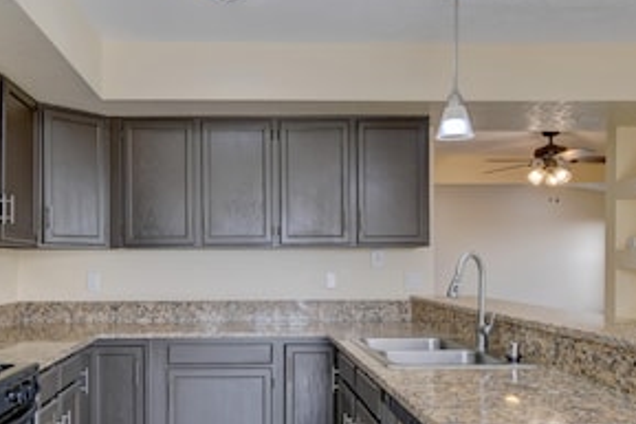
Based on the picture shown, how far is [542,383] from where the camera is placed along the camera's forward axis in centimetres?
188

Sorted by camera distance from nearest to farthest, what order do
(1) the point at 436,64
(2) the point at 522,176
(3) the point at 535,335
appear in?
(3) the point at 535,335 → (1) the point at 436,64 → (2) the point at 522,176

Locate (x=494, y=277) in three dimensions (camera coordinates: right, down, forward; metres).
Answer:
(2.53, 1.01, 8.75)

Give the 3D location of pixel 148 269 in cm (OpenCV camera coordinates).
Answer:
(-114, 39, 376)

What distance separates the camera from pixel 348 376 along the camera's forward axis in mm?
2727

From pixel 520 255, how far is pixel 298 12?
696 centimetres

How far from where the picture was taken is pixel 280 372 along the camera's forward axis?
3.21m

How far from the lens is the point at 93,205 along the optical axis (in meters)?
3.43

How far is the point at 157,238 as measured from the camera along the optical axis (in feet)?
11.6

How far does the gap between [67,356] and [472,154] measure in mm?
6035

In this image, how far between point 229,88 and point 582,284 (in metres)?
7.54

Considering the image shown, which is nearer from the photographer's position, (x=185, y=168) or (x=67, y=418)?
(x=67, y=418)

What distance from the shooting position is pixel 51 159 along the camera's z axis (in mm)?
3233

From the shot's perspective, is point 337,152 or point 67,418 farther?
point 337,152

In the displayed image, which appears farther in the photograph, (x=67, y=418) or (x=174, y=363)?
(x=174, y=363)

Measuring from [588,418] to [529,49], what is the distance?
252 cm

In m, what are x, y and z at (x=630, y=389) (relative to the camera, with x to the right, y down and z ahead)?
(0.89, 0.52, 1.73)

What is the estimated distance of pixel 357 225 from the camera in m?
3.65

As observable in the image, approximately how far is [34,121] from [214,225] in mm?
1179

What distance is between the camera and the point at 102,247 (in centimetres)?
346

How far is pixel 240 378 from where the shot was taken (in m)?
3.17

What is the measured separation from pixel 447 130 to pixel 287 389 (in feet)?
5.40

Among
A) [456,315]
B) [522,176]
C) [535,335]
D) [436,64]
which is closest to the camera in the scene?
[535,335]
